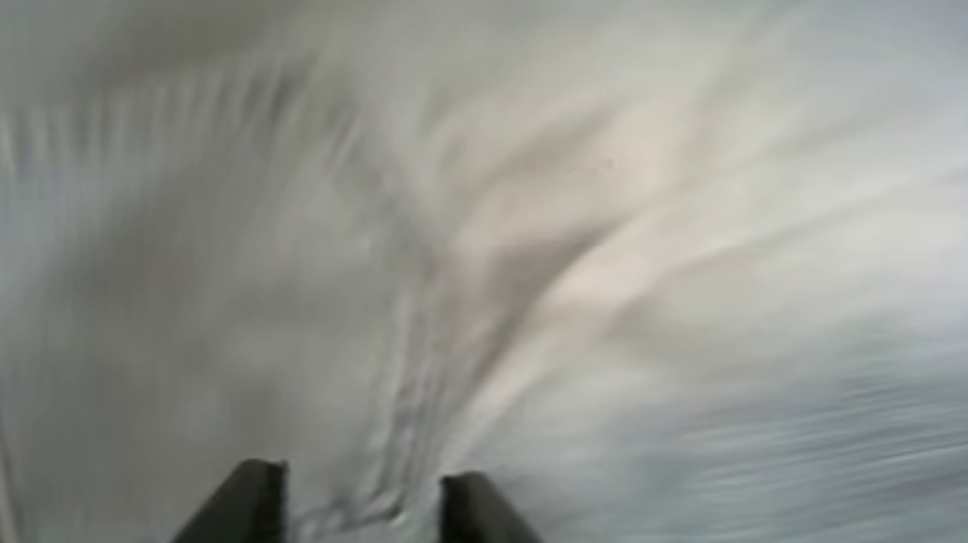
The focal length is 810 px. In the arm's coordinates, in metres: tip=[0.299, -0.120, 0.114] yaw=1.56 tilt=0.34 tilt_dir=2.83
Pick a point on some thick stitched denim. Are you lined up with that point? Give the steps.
Thick stitched denim: pixel (390, 127)
Going straight down, the gripper lands at: (316, 281)
Gap right in the image ≈ 0.020 m
Gap up in the image ≈ 0.041 m
Image right, in the arm's axes = (cos(yaw), sin(yaw)) = (cos(1.56), sin(1.56)) = (0.011, 1.000)
Image up, in the arm's axes = (-sin(yaw), cos(yaw)) = (-1.000, 0.011)
Move = gap right × image right + gap up × image up = 0.020 × (0.011, 1.000) + 0.041 × (-1.000, 0.011) = (-0.041, 0.020) m
Goal = tip + move = (0.299, -0.120) + (-0.041, 0.020) = (0.258, -0.100) m
Length of the move = √((-0.041)² + 0.020²) = 0.046 m
Lined up (within 0.02 m)? 0.046 ≥ 0.02, so no
